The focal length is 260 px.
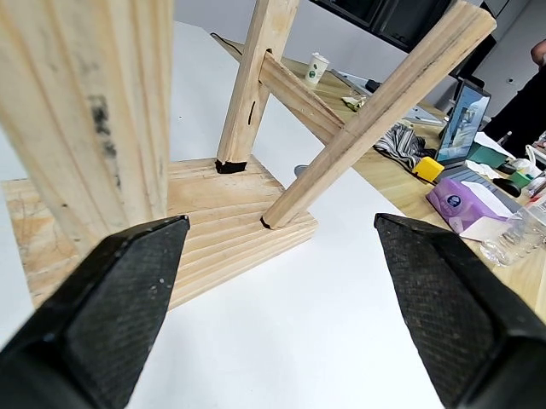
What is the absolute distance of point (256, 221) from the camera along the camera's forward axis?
10.27 inches

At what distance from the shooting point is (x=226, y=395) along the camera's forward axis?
0.171 metres

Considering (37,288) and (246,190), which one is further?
(246,190)

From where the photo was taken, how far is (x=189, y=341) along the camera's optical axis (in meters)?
0.186

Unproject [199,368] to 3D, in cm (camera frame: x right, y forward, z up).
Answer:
(-5.4, 17.6, -10.5)

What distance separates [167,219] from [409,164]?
0.720 m

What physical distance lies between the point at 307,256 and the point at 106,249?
244 millimetres

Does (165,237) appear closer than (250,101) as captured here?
Yes

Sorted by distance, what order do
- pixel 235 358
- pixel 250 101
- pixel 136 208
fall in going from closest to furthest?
pixel 136 208 → pixel 235 358 → pixel 250 101

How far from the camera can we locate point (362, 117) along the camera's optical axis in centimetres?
17.3

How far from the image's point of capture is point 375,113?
166 mm

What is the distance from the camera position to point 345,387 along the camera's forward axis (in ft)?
0.672

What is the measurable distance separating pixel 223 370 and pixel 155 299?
0.437ft

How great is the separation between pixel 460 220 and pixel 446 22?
18.17 inches

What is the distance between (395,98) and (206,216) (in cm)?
17.6

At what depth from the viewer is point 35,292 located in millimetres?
147

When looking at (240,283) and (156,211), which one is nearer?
(156,211)

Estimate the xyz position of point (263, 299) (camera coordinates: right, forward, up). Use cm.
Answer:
(-1.4, 23.2, -7.7)

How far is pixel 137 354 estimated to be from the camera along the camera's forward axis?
6.8 centimetres

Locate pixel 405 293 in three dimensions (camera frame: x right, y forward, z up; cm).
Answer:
(3.9, 8.0, -2.5)

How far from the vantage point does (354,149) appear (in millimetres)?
183

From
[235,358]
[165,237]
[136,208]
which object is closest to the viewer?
[165,237]

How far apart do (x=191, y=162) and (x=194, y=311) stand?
0.537 feet
